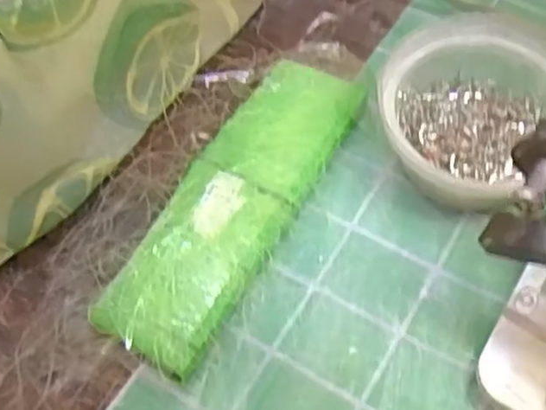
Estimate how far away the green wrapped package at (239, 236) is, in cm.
35.3
